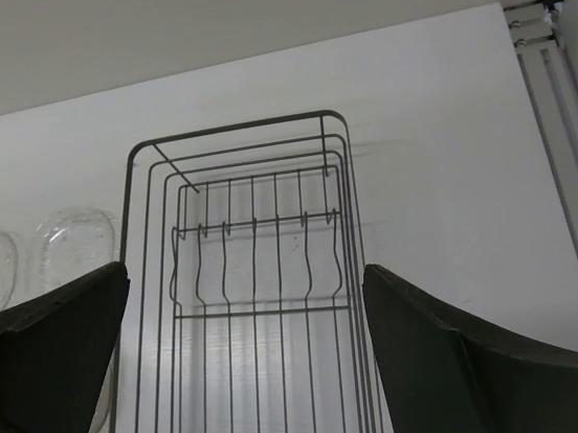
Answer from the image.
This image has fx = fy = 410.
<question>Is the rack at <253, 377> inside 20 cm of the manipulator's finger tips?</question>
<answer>no</answer>
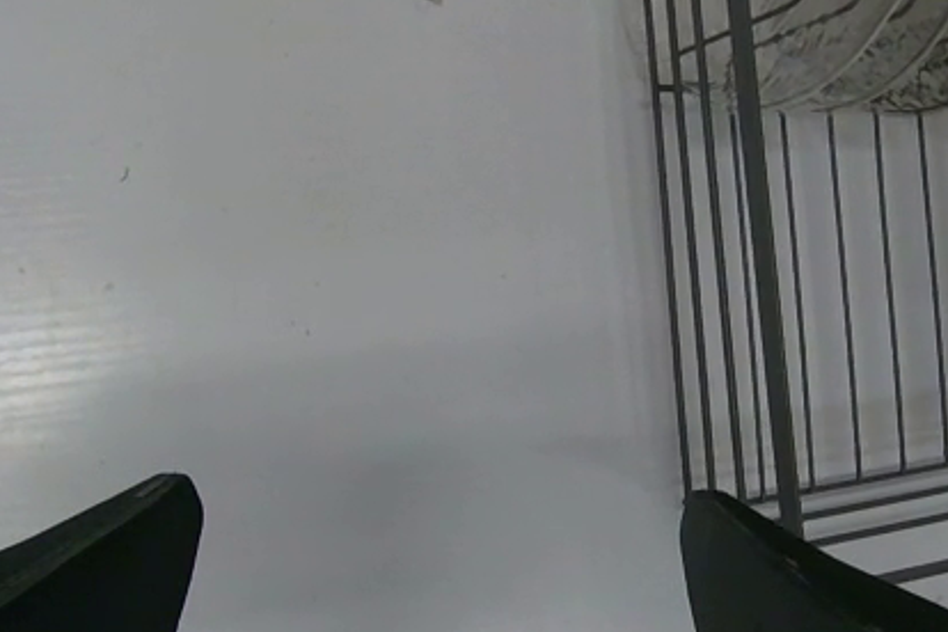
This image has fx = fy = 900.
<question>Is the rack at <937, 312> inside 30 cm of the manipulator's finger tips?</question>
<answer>no</answer>
